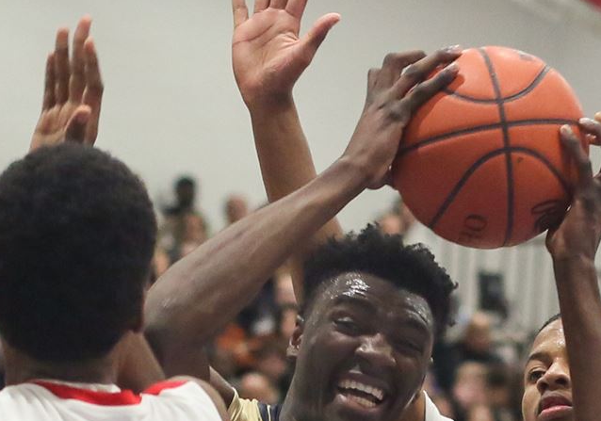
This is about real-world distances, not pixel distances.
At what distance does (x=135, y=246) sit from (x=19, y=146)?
11919 mm

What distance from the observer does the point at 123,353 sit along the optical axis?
257 cm

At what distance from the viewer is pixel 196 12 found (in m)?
15.1

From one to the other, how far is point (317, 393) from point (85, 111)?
0.80 m

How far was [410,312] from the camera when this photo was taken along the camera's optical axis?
322 centimetres

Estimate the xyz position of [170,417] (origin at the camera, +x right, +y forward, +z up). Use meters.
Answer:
(-0.21, 2.37, -0.33)

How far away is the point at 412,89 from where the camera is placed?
2996mm

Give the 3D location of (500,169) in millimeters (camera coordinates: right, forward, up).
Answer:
(408, 3017, 84)

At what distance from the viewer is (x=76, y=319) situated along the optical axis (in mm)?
2308

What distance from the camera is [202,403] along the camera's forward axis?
2433mm

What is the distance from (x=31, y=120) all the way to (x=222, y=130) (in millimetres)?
2020

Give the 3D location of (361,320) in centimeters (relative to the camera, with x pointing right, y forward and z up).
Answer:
(13, 321, -24)

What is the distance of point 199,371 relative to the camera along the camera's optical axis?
2863mm

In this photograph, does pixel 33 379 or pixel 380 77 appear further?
pixel 380 77

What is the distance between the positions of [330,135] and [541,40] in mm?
3213

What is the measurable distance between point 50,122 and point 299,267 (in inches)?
31.3

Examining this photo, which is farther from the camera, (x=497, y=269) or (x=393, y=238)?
(x=497, y=269)

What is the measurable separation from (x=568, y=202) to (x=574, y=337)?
318 mm

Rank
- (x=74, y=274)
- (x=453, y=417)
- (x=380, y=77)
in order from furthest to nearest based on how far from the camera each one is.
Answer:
(x=453, y=417) → (x=380, y=77) → (x=74, y=274)

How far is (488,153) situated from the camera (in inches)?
119

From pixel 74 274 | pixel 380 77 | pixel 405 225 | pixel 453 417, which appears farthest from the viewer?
pixel 405 225

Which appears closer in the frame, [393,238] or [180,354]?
[180,354]

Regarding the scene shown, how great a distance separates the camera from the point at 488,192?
3038 mm
